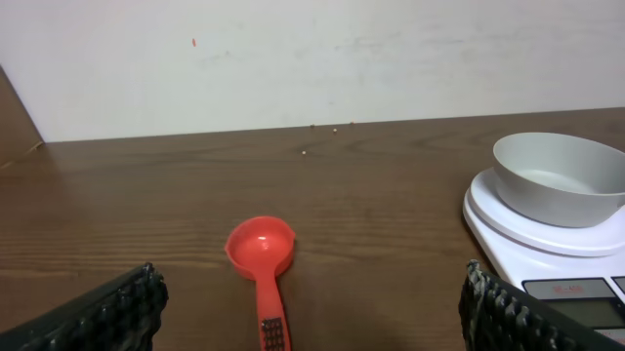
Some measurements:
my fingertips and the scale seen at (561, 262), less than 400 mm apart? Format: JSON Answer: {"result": true}
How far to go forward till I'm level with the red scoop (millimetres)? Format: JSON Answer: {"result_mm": 188}
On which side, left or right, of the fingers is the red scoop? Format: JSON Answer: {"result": "left"}
